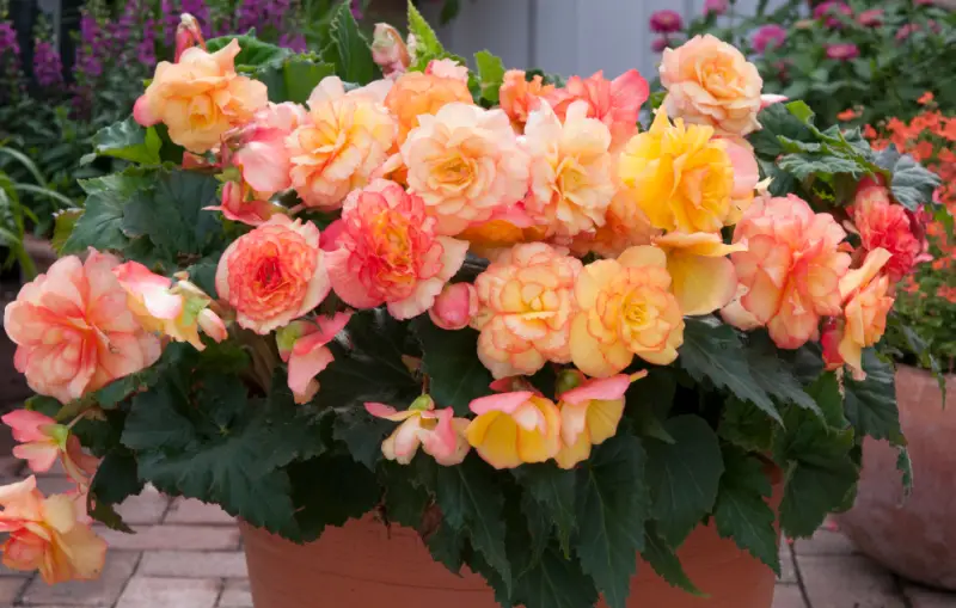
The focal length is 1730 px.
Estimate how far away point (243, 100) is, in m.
1.060
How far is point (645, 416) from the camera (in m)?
1.015
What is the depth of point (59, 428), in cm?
103.7
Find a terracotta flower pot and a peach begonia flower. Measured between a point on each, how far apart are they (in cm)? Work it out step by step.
Terracotta flower pot: at (429, 584), depth ≈ 108.0 cm
Peach begonia flower: at (788, 269), depth ≈ 100.7 cm
Gap across the image ≈ 28.8 cm
Depth gap = 108.0 − 100.7 = 7.3 cm
Distance = √(gap across the image² + depth gap²) = √(28.8² + 7.3²) = 29.7 cm
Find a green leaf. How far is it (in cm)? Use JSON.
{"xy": [476, 510], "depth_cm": 97.9}
